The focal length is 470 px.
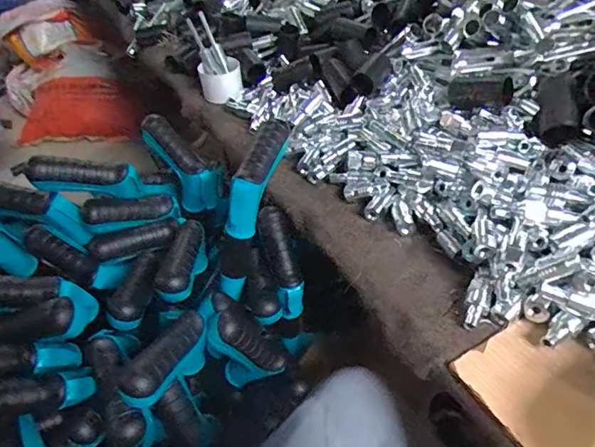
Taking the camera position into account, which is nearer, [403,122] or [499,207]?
[499,207]

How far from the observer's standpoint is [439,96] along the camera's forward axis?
0.589m

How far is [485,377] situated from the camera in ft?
1.239

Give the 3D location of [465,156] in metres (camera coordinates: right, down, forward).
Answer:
(0.174, -0.070, 0.485)

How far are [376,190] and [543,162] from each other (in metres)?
0.171

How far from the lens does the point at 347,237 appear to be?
504 millimetres

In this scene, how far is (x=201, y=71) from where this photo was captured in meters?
0.755

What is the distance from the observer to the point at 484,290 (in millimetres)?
424

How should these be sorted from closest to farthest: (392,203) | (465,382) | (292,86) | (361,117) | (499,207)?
(465,382) < (499,207) < (392,203) < (361,117) < (292,86)

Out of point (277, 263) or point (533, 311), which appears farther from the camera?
point (277, 263)

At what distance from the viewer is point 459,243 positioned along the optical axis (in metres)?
0.461

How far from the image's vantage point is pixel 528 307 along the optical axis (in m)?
0.405

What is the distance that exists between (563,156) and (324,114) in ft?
0.956

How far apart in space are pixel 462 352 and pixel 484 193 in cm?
15.1

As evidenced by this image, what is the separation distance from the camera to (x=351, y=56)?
641 millimetres

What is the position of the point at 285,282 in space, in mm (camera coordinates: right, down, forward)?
(-14, 69, 546)

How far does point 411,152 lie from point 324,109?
151 mm

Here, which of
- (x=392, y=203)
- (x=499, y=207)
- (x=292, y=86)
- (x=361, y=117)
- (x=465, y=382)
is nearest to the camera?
(x=465, y=382)

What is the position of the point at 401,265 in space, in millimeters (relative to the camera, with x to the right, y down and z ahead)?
(106, 43, 478)

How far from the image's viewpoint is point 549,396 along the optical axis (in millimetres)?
363

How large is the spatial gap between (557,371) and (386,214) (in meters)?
0.221

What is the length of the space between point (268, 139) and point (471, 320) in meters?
0.283
